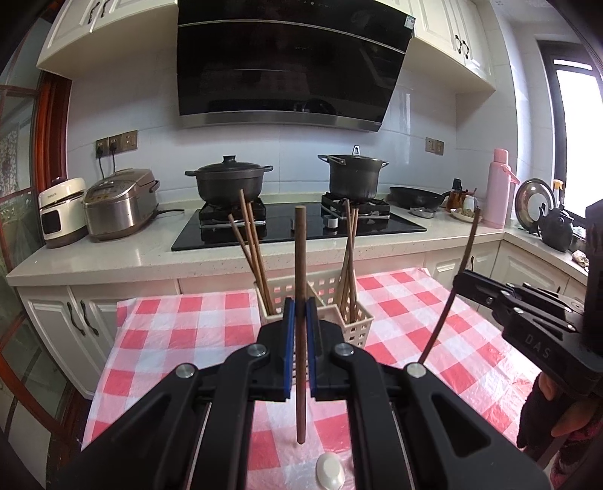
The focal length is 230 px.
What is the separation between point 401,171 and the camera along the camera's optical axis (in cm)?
120.9

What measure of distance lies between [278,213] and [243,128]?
44.7 cm

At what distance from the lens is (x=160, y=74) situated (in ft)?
2.281

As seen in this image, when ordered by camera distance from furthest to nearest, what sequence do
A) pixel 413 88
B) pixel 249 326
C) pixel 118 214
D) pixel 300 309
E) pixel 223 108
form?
pixel 413 88, pixel 223 108, pixel 118 214, pixel 249 326, pixel 300 309

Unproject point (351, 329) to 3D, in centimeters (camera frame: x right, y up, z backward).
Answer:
(6.8, -11.1, -29.8)

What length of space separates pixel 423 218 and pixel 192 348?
956 mm

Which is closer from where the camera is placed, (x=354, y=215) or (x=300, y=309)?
(x=300, y=309)

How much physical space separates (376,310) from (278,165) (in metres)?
0.802

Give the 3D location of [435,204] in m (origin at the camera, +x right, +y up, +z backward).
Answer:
(0.660, 0.214, -0.993)

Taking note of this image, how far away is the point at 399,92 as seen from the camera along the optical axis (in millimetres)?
1023

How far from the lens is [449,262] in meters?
0.761

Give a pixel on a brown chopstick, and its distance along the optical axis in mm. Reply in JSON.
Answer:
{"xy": [300, 264], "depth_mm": 123}

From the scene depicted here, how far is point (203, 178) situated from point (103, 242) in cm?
42.2

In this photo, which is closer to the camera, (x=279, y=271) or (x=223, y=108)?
(x=279, y=271)

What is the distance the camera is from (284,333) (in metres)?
0.088

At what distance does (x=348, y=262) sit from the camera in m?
0.344

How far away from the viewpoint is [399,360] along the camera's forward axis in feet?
1.127

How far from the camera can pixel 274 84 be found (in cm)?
73.5
